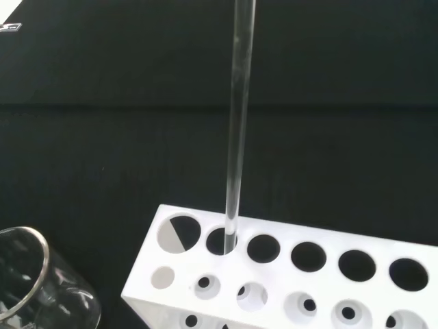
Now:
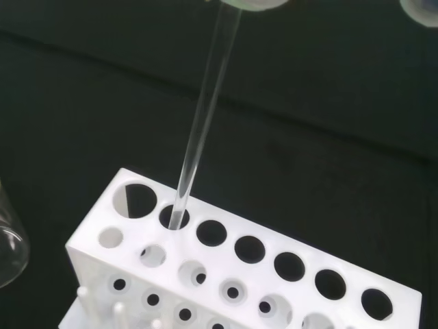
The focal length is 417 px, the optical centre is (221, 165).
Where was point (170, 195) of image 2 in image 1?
[212, 220]
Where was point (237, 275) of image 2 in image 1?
[300, 288]
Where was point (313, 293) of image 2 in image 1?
[390, 288]
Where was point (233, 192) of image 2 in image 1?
[286, 198]
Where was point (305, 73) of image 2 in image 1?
[333, 55]
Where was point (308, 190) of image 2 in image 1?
[367, 176]
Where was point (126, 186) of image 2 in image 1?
[171, 220]
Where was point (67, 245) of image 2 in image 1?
[123, 295]
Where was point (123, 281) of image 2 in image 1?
[194, 316]
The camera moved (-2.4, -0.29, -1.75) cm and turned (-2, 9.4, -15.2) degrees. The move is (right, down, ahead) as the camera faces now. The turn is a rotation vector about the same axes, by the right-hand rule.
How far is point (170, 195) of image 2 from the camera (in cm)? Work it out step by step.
Same point in image 1: (212, 220)
Lens distortion: small
Corrected for the turn = (212, 220) rotated by (2, -9.4, 15.2) degrees = (131, 193)
Disparity in x = 131 − 170 = -39 px
Pixels from centre = 131 − 221 = -90 px
Depth = (focal length × move right − pixels from centre × move ahead) ÷ disparity = (417 × (-2.4) − (-90) × (-1.75)) ÷ (-39) = (-1000.8 − 157.5) ÷ (-39) = -1158.3 ÷ (-39) = 29.7 cm
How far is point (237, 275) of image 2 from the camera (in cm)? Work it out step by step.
Same point in image 1: (300, 288)
Lens distortion: small
Corrected for the turn = (300, 288) rotated by (2, -9.4, 15.2) degrees = (199, 278)
Disparity in x = 199 − 237 = -38 px
Pixels from centre = 199 − 221 = -22 px
Depth = (focal length × move right − pixels from centre × move ahead) ÷ disparity = (417 × (-2.4) − (-22) × (-1.75)) ÷ (-38) = (-1000.8 − 38.5) ÷ (-38) = -1039.3 ÷ (-38) = 27.3 cm
